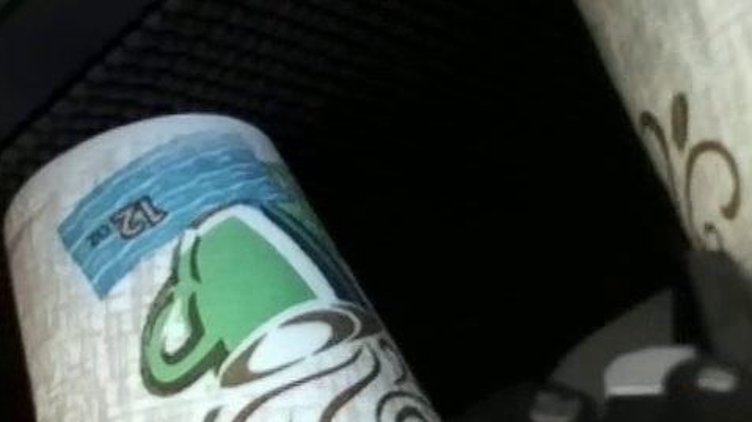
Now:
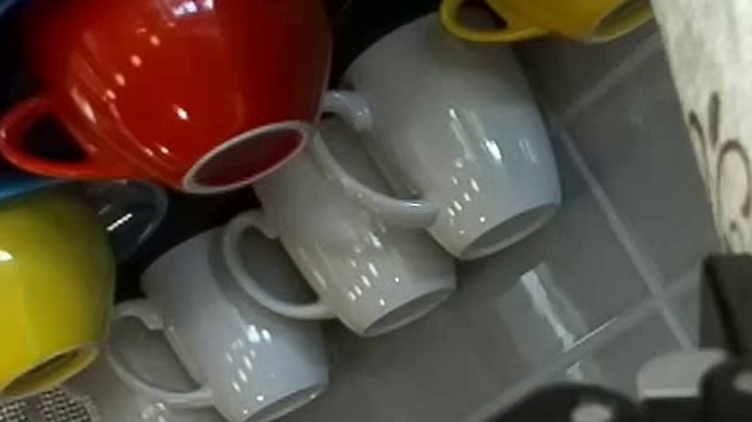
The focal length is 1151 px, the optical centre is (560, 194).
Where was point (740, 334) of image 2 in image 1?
on the gripper
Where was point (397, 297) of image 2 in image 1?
out of view
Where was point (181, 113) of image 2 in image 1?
out of view
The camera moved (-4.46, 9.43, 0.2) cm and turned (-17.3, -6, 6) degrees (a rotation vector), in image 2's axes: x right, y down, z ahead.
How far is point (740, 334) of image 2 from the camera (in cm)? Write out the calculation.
In image 1: it moves with the camera, so can't triangulate
Depth ~ 14.3 cm
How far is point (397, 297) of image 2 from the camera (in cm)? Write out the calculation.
In image 1: out of view, so can't triangulate
Depth ~ 58.2 cm
